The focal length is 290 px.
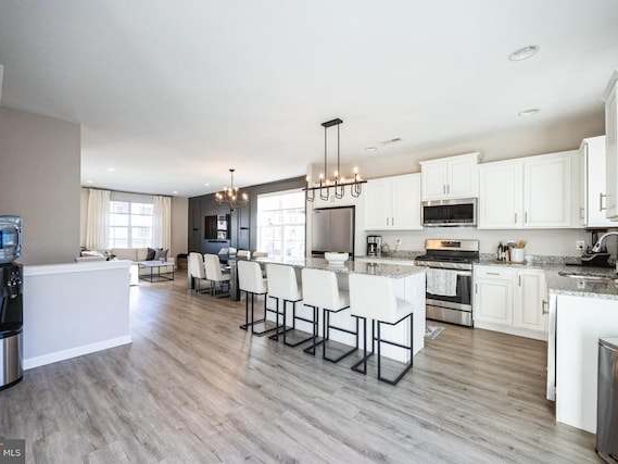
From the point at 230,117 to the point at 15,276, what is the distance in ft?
8.57

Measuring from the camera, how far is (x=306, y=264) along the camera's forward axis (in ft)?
11.2

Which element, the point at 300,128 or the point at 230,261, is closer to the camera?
the point at 300,128

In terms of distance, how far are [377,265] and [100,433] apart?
9.24ft

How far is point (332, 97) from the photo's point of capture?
299 cm

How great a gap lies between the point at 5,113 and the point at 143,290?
4216 millimetres

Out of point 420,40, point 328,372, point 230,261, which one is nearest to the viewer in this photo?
point 420,40

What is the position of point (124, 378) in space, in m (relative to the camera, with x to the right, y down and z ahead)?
(-1.66, 1.31, 2.50)

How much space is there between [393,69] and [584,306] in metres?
2.25

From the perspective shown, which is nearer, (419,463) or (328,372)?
(419,463)

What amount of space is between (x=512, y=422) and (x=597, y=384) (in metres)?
0.59

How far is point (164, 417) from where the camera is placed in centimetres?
199

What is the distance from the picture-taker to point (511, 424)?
202 centimetres

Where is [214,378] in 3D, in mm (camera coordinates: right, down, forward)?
(-855, 1316, 2544)

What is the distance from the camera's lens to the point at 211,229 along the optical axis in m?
9.73

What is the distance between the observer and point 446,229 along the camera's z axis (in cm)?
479

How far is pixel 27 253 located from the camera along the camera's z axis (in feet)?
10.5

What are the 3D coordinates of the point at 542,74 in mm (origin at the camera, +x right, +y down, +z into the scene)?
(2064, -1399, 2639)

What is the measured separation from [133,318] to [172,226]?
6832 millimetres

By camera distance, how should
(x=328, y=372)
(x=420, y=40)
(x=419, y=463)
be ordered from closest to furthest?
(x=419, y=463) → (x=420, y=40) → (x=328, y=372)

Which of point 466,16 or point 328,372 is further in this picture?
point 328,372

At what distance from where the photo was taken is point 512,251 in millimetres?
4073

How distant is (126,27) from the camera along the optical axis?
6.31 feet
